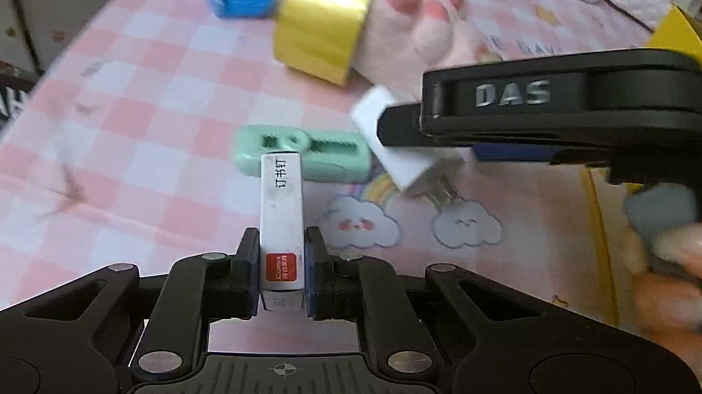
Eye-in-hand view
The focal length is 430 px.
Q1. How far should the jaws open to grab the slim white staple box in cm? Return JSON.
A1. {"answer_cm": 1.4}

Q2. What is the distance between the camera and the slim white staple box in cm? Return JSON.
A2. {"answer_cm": 13.3}

